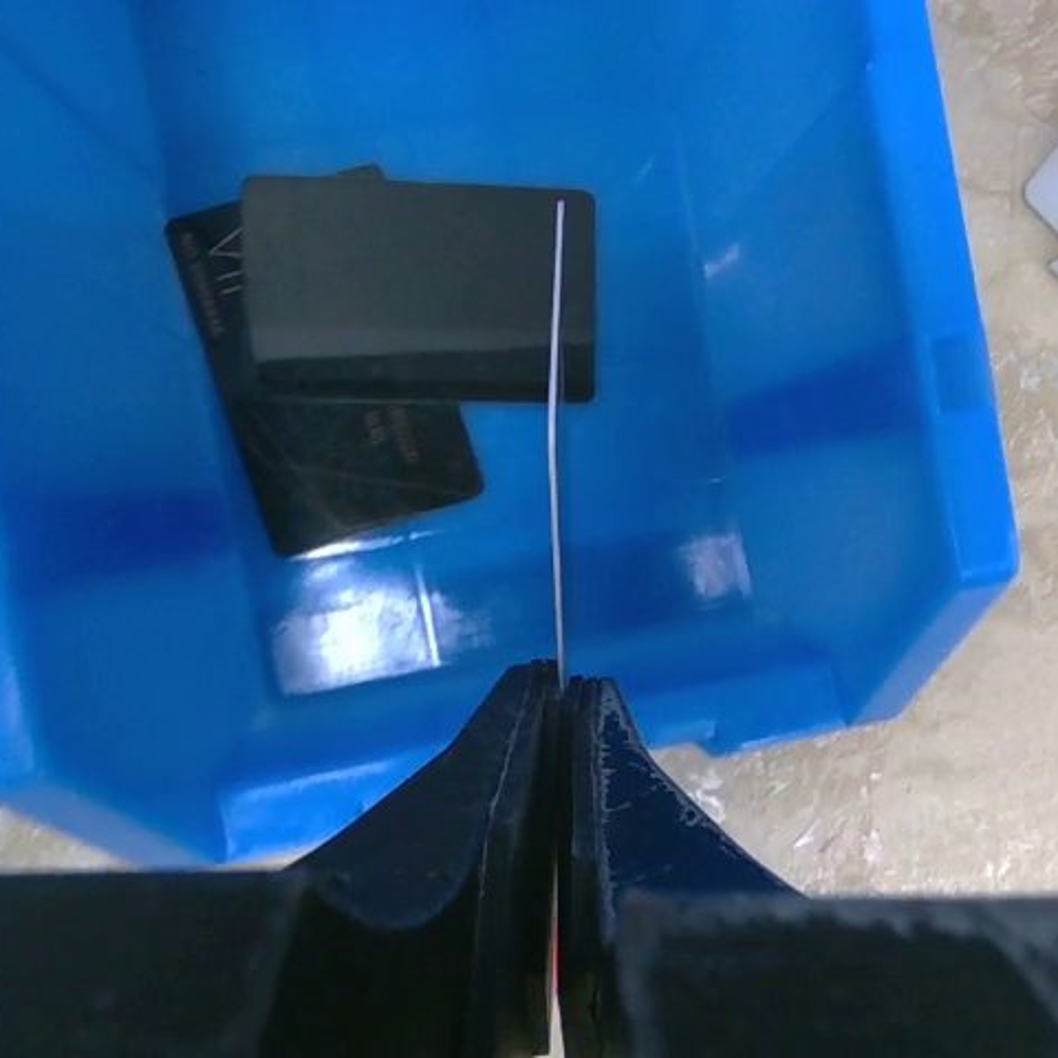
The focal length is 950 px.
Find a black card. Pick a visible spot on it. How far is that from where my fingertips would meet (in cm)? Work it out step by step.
Where the fingertips would meet: pixel (566, 691), depth ≈ 14.8 cm
Black card: pixel (397, 270), depth ≈ 22.9 cm
Forward = object depth − fingertip depth = 22.9 − 14.8 = 8.1 cm
Right of the fingertips ≈ -4.5 cm
Down from the fingertips ≈ -8.8 cm
Straight-line distance = √(forward² + right² + down²) = √(8.1² + (-4.5)² + (-8.8)²) = 12.8 cm
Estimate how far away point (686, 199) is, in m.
0.24
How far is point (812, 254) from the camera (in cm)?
16.9
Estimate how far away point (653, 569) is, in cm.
24.5
